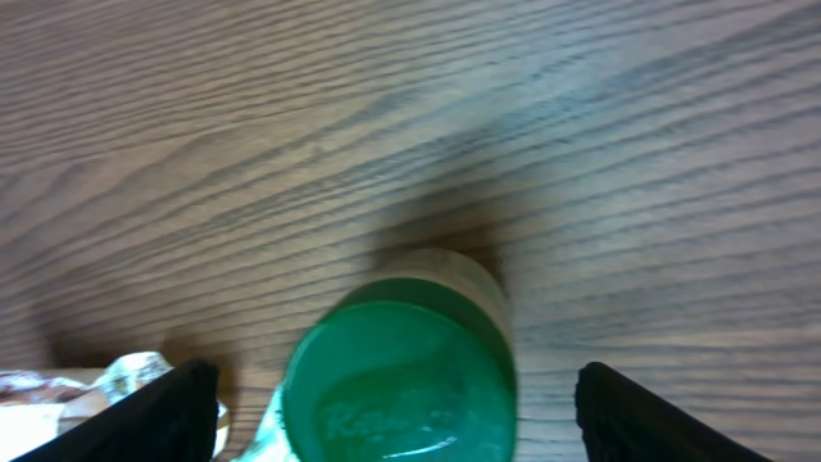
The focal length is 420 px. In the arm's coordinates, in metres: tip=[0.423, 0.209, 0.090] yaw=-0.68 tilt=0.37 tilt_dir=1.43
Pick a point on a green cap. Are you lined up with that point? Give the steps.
Green cap: pixel (400, 377)
Going straight down, the gripper lands at: (414, 362)
Gap right in the picture ≈ -0.003 m
Gap up in the picture ≈ -0.005 m
Picture right, in the arm's axes = (cos(yaw), sin(yaw)) = (cos(-0.68), sin(-0.68)) = (0.778, -0.629)
Picture up, in the arm's axes = (-sin(yaw), cos(yaw)) = (0.629, 0.778)
Move = gap right × picture right + gap up × picture up = -0.003 × (0.778, -0.629) + (-0.005) × (0.629, 0.778) = (-0.005, -0.002) m
Goal = tip + move = (0.423, 0.209) + (-0.005, -0.002) = (0.418, 0.207) m
Distance to move = √((-0.005)² + (-0.002)²) = 0.005 m
Lined up (within 0.02 m)? 0.005 < 0.02, so yes
